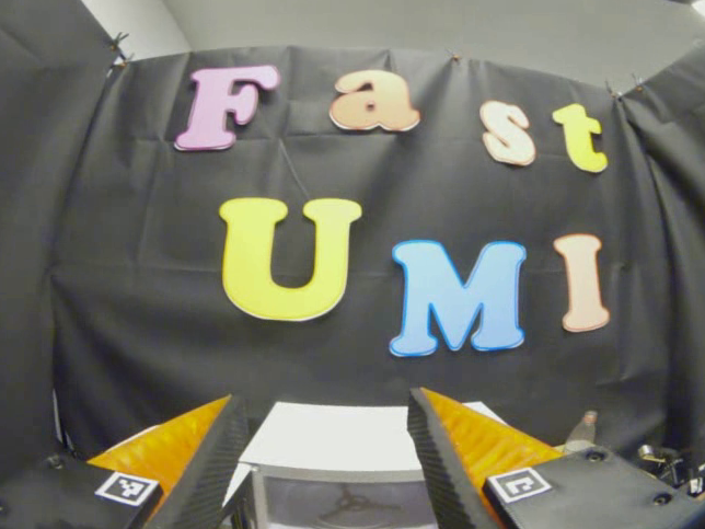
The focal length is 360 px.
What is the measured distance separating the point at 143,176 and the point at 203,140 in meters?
0.209

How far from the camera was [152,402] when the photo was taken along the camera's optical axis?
73.2cm

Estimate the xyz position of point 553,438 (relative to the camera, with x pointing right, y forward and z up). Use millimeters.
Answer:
(584, 763, -574)

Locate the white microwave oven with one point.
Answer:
(349, 485)

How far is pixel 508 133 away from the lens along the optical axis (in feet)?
2.989

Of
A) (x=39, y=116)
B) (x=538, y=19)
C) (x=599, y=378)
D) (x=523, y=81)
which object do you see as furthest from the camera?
(x=538, y=19)

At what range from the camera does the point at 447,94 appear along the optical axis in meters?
0.940

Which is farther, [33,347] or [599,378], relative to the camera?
[599,378]

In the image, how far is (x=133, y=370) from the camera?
2.396 ft

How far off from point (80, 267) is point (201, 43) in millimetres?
2411

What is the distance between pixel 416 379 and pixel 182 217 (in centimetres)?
74.6

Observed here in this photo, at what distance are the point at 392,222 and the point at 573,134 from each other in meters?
0.753

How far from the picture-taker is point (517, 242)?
2.836 feet

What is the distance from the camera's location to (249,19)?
71.74 inches

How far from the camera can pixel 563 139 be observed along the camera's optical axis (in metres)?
0.928

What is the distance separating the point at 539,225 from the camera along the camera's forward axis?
0.876m

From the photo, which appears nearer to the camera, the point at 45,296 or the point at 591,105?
the point at 45,296

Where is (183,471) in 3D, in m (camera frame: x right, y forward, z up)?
(-0.050, 0.082, -0.076)
